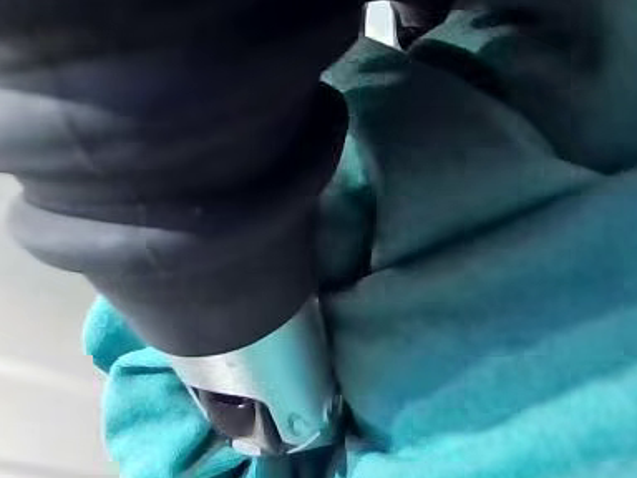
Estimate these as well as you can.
The point at <566, 258> lies at roughly 6.6 cm from the camera.
The vector from the point at <422, 256> to the point at <471, 155> has a length of 1.6 cm.
The point at <175, 57> and the point at <304, 309> are 3.7 cm apart.
The point at <175, 57> lies at roughly 4.0 cm from the camera.
The image puts the point at <520, 452> at a depth of 6.8 cm.
